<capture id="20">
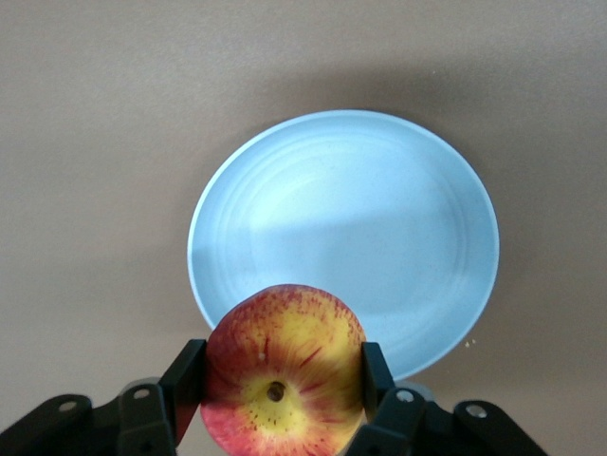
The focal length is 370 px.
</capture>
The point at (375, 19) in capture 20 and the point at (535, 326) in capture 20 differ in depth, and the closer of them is the point at (375, 19) in capture 20.
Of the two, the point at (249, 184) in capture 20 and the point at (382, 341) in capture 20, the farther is the point at (382, 341) in capture 20.
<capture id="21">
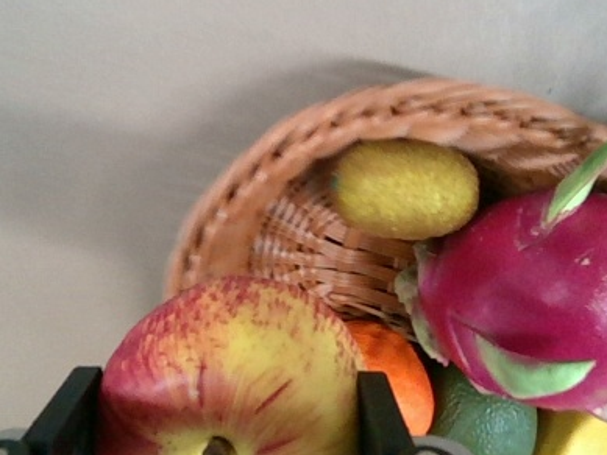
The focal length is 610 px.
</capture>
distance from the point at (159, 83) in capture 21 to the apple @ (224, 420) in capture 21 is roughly nine inches
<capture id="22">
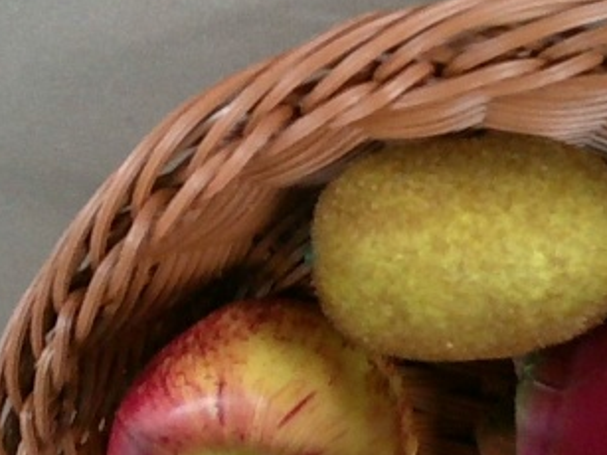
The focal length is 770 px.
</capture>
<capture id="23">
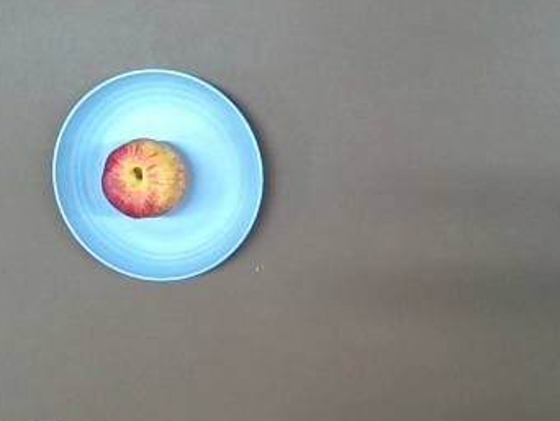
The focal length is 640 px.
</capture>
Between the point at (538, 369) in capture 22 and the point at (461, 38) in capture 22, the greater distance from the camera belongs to the point at (538, 369) in capture 22.
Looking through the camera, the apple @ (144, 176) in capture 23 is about twenty-two inches away.
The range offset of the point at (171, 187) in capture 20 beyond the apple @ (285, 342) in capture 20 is five inches.
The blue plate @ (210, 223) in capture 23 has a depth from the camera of twenty-four inches.
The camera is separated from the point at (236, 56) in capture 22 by eight inches.
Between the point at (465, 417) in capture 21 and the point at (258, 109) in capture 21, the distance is eight inches.
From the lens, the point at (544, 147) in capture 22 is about six inches away.
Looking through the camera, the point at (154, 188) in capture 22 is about six inches away.
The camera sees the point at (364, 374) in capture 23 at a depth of twenty-five inches.
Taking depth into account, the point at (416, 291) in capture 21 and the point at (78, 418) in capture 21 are eight inches apart.
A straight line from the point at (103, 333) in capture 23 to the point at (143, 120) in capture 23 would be nine inches long.
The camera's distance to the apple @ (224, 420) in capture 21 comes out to five inches.
